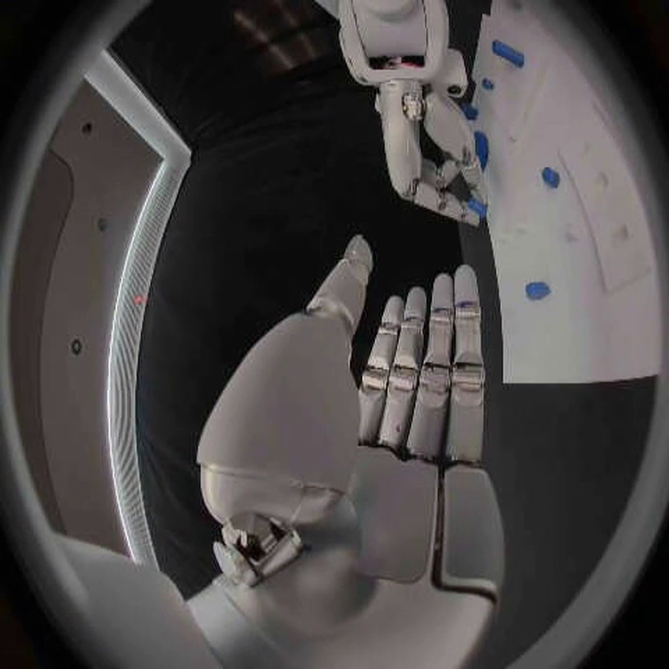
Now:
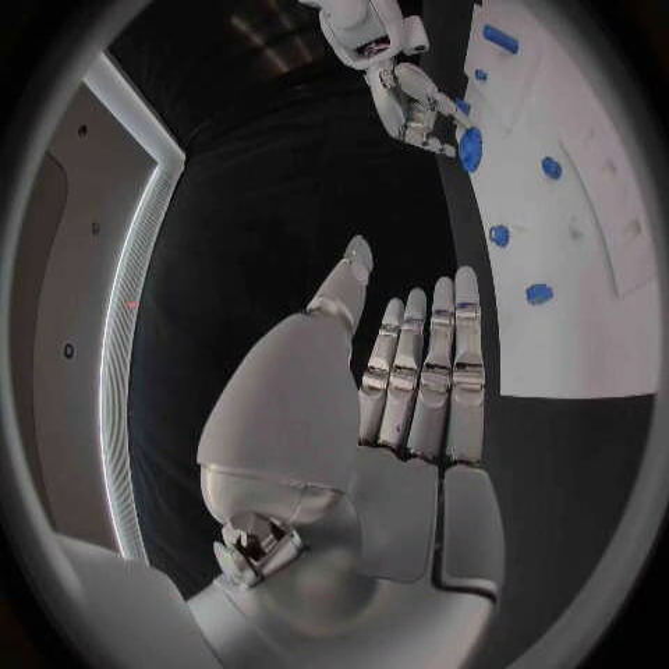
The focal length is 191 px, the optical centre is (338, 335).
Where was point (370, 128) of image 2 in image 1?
[375, 126]
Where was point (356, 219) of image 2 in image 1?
[358, 218]
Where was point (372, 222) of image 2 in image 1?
[379, 218]
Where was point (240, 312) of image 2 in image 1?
[249, 306]
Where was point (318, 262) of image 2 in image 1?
[326, 258]
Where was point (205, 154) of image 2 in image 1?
[211, 149]
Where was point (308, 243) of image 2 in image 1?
[316, 238]
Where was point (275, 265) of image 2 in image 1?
[283, 260]
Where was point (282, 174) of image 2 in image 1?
[288, 171]
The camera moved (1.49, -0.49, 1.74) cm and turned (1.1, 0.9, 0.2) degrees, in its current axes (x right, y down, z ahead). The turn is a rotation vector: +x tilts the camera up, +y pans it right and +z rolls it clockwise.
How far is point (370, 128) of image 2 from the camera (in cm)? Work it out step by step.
Match in image 1: (375, 126)
Lens distortion: too large to triangulate
Depth: about 76.7 cm
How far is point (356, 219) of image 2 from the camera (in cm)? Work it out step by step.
Match in image 1: (358, 218)
Lens distortion: too large to triangulate
Depth: about 66.8 cm
